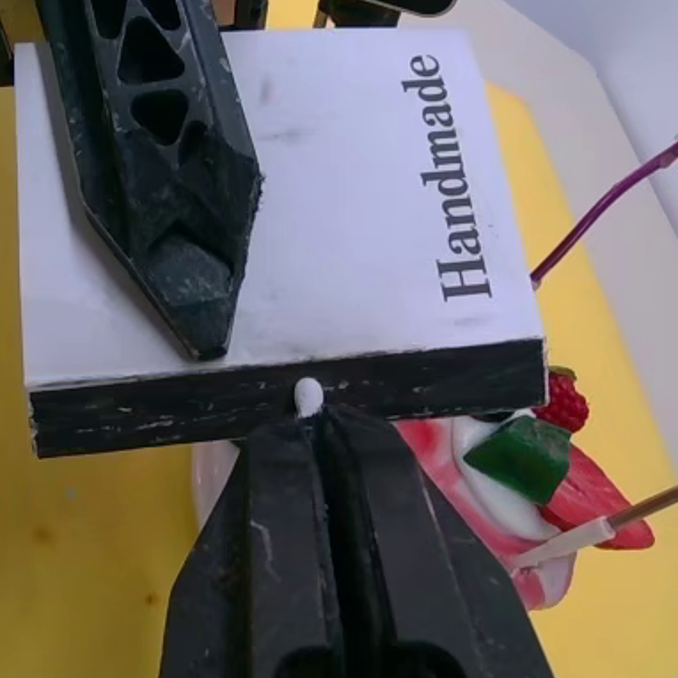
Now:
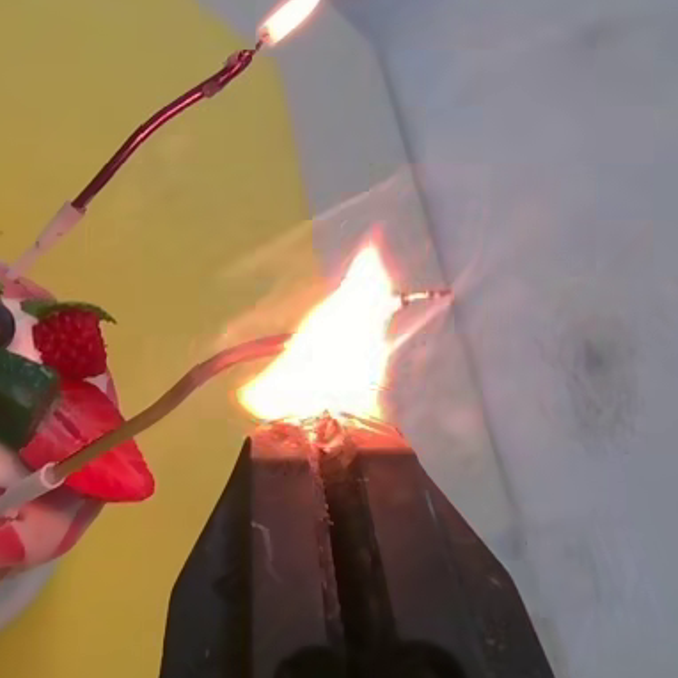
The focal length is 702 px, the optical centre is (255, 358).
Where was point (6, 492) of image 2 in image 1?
[546, 543]
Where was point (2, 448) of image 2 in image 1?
[529, 505]
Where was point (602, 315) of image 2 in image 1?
out of view
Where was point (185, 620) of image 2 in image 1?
on the gripper
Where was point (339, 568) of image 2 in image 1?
on the gripper
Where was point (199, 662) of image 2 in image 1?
on the gripper
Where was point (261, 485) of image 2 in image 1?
on the gripper
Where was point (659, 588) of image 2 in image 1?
out of view
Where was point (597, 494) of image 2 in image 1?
out of view
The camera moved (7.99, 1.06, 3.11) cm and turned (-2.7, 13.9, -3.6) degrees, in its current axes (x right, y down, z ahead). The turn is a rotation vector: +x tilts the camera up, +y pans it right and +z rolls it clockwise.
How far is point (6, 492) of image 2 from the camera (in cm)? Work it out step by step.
Match in image 1: (546, 543)
Lens distortion: small
Corrected for the turn = (546, 543) rotated by (2.7, -13.9, 3.6) degrees = (349, 509)
Parallax in x = 349 - 6 = 343 px
Pixels from centre = 349 - 255 = 94 px
Depth = (focal length × move right - pixels from centre × move ahead) / parallax = (702 × 7.99 - 94 × 3.11) / 343 = (5608.98 - 292.34) / 343 = 5316.64 / 343 = 15.5 cm
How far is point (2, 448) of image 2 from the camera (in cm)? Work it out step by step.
Match in image 1: (529, 505)
Lens distortion: small
Corrected for the turn = (529, 505) rotated by (2.7, -13.9, 3.6) degrees = (337, 474)
Parallax in x = 337 - 2 = 335 px
Pixels from centre = 337 - 255 = 82 px
Depth = (focal length × move right - pixels from centre × move ahead) / parallax = (702 × 7.99 - 82 × 3.11) / 335 = (5608.98 - 255.02) / 335 = 5353.96 / 335 = 16.0 cm
